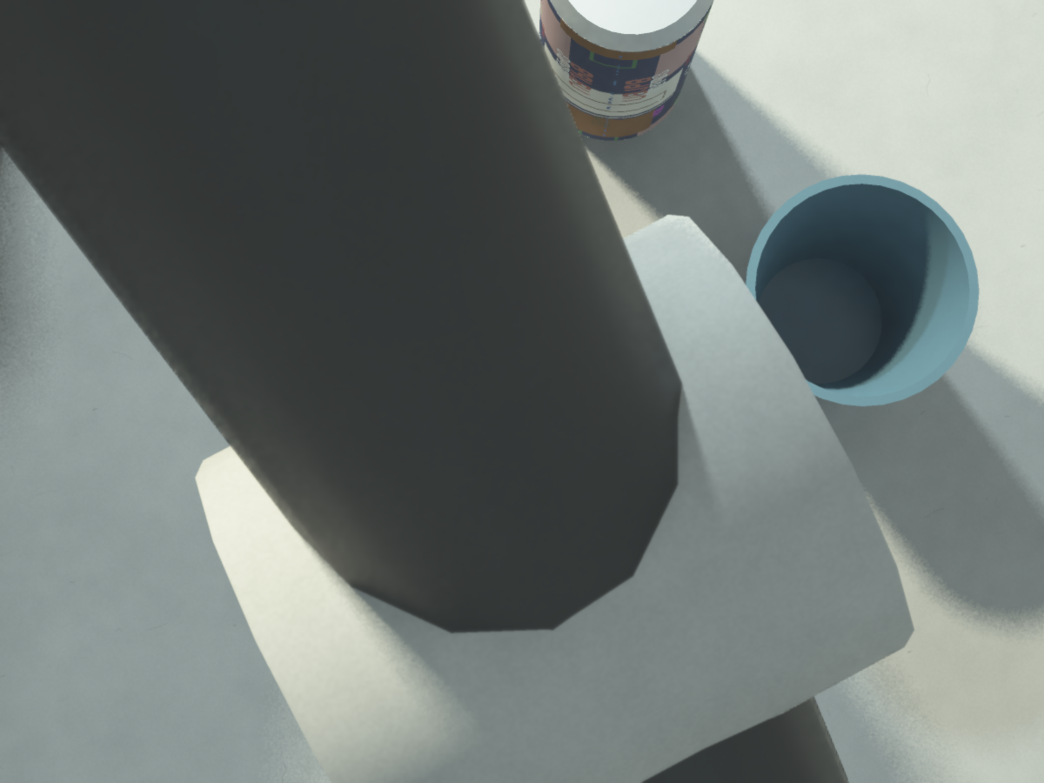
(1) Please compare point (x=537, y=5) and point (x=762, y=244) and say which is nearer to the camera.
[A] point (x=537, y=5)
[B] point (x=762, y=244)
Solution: [B] point (x=762, y=244)
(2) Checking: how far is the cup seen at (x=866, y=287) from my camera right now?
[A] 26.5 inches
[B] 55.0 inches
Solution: [A] 26.5 inches
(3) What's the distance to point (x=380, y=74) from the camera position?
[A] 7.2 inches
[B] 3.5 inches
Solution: [A] 7.2 inches
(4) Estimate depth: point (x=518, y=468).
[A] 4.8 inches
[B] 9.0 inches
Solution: [B] 9.0 inches
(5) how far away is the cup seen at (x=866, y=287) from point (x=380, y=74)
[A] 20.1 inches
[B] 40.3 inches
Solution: [A] 20.1 inches
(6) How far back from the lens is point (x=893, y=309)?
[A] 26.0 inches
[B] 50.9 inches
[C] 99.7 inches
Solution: [A] 26.0 inches
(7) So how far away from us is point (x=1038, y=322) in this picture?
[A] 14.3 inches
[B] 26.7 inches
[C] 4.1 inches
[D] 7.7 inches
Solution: [B] 26.7 inches
